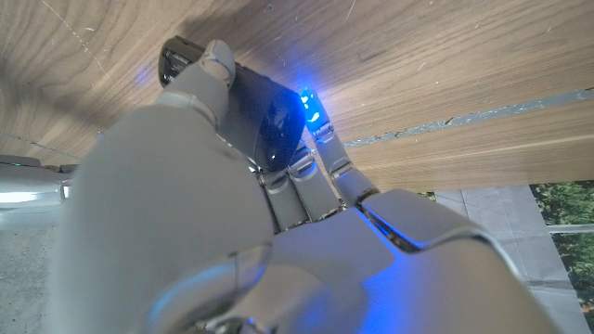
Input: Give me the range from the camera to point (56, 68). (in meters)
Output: Roughly 0.239 metres from the viewpoint.
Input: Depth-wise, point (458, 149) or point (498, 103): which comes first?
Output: Looks like point (498, 103).
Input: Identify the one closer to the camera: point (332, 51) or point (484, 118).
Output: Looks like point (332, 51).
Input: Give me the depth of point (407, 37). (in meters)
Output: Close to 0.169 metres.
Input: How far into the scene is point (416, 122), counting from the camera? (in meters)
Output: Roughly 0.260 metres from the viewpoint.
